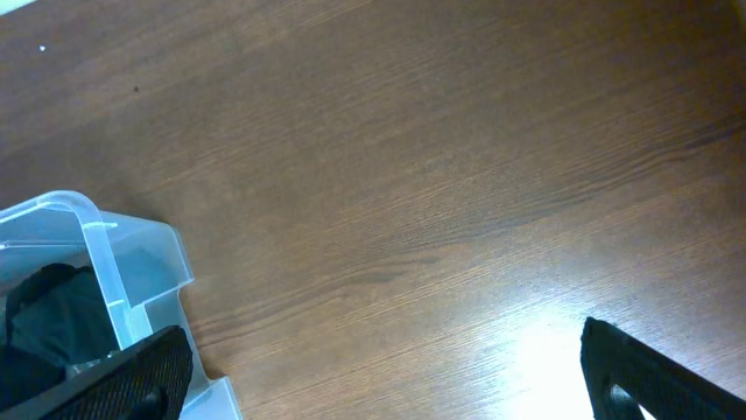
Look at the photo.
fingertips → the container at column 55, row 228: 33.8 cm
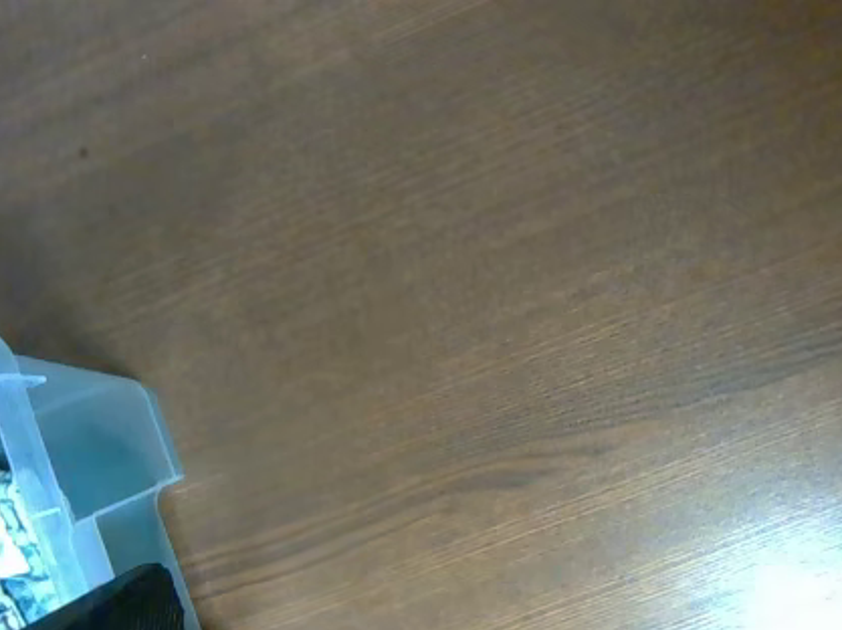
fingertips → the container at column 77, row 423: 27.5 cm
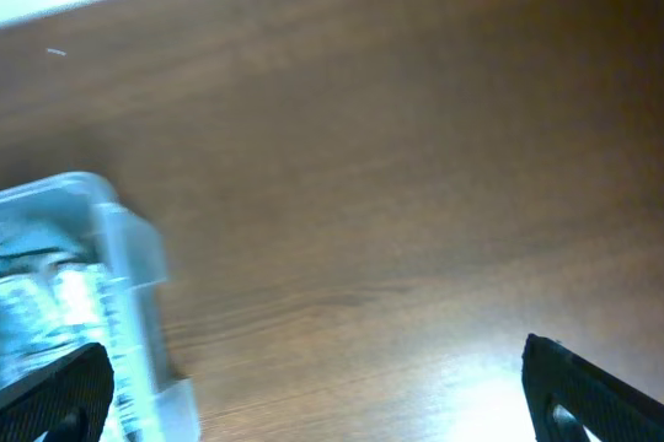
fingertips → the container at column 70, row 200: 28.6 cm
